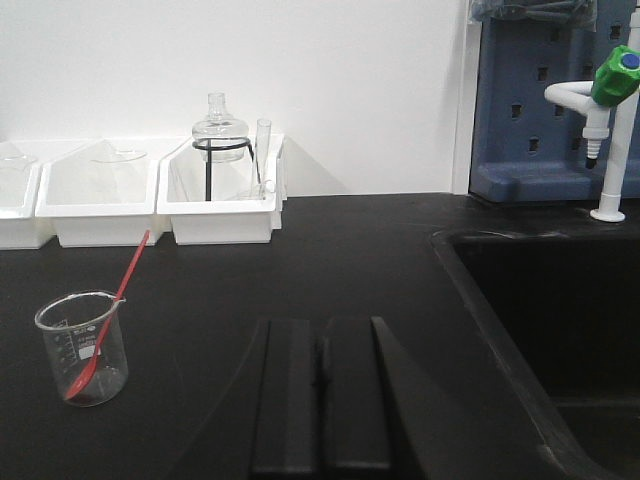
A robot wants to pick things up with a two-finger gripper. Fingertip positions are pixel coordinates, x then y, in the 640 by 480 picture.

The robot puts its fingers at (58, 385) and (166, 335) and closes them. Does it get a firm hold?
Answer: No

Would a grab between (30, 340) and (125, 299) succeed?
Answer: No

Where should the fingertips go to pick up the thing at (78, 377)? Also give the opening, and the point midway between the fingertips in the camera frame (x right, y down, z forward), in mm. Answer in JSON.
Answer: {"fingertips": [[27, 357], [144, 324]], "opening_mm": 84, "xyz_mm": [-179, 91, 390]}

